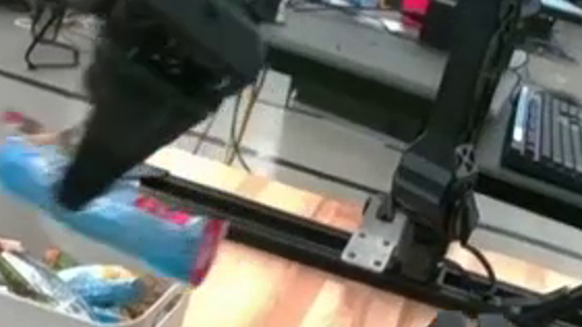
From the camera's viewpoint, the farther of the surface at (295, 154) and the surface at (554, 299) is the surface at (295, 154).
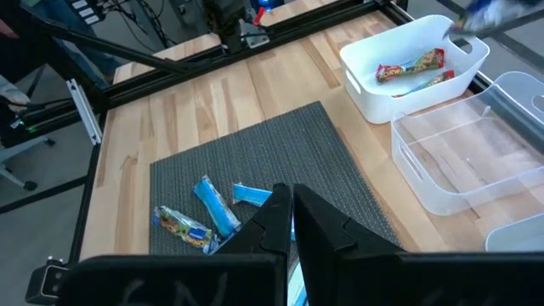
From the camera's viewpoint, the farther of the surface at (222, 237) and the surface at (98, 163) is the surface at (98, 163).
